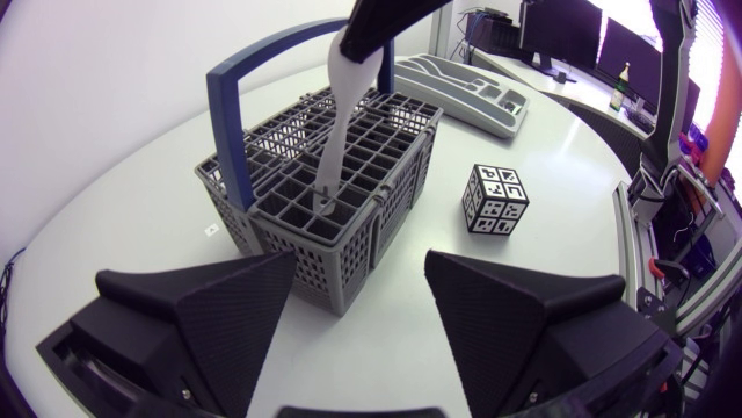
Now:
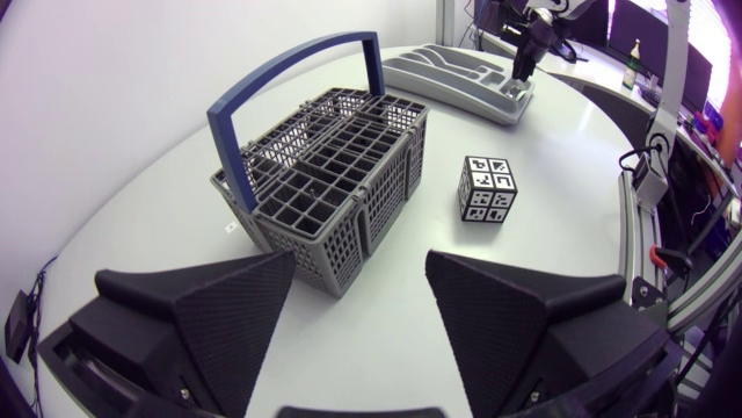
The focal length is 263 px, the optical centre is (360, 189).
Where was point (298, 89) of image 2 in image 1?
[288, 90]
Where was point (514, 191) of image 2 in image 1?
[525, 201]
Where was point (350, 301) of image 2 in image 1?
[353, 318]
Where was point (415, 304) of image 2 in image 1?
[426, 322]
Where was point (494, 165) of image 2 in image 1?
[504, 175]
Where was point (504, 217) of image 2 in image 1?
[512, 229]
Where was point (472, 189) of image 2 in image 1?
[484, 198]
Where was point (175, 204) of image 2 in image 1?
[151, 201]
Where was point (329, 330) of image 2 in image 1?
[330, 352]
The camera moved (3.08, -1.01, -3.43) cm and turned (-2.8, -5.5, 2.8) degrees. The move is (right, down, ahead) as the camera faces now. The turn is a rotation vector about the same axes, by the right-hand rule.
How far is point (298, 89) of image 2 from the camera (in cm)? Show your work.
In image 1: (288, 90)
Lens distortion: too large to triangulate
Depth by eye ~ 65.8 cm
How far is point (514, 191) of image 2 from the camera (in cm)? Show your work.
In image 1: (525, 201)
Lens distortion: too large to triangulate
Depth by eye ~ 26.9 cm
